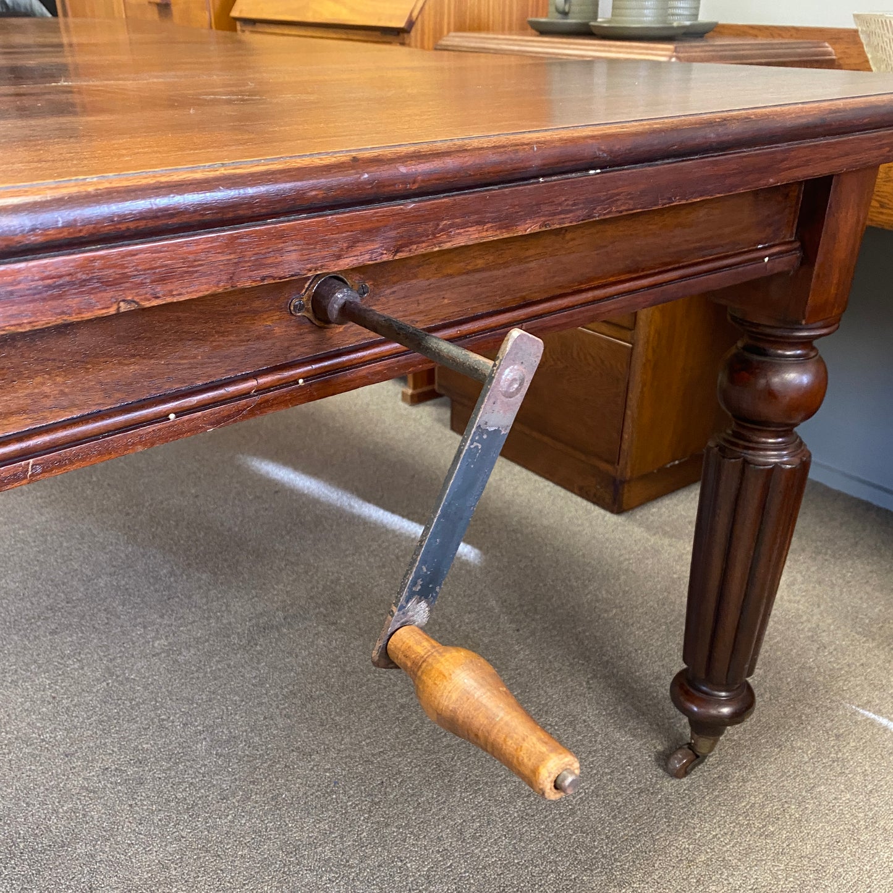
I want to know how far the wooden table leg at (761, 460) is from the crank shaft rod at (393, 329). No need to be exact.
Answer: 545 millimetres
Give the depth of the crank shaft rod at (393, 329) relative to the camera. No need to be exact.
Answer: 814 millimetres
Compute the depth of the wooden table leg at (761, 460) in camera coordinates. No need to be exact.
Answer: 1249 millimetres
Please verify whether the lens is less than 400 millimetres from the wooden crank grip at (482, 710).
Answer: no
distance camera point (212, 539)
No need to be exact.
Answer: 1957 millimetres
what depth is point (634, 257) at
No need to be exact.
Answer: 1022 millimetres
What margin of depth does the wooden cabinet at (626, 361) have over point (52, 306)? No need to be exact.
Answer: 1118 millimetres
